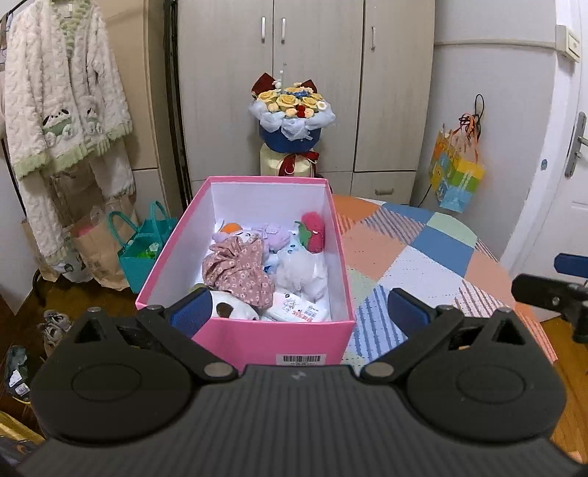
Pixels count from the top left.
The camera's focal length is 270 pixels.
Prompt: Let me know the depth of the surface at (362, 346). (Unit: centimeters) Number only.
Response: 31.0

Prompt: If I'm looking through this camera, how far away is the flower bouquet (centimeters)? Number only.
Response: 74.1

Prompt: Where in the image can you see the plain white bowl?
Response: Not in frame.

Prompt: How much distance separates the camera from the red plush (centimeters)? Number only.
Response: 43.5

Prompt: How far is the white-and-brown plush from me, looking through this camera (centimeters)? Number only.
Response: 25.4

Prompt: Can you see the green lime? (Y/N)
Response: N.

